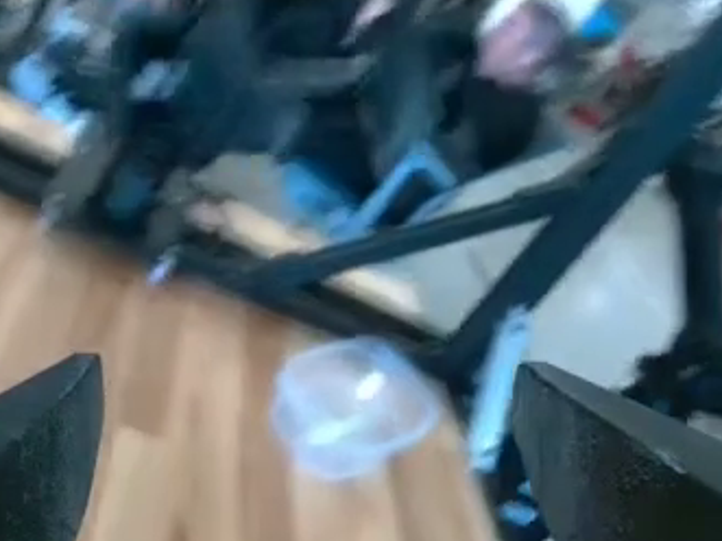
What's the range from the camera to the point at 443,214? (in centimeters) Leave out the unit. 67.1
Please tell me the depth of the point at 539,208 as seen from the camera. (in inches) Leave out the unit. 26.1
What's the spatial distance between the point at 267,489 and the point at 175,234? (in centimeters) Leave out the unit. 25.6
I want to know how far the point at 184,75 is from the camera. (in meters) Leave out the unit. 0.328
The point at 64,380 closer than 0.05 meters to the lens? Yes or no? No.
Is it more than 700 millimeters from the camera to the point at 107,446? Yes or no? No.
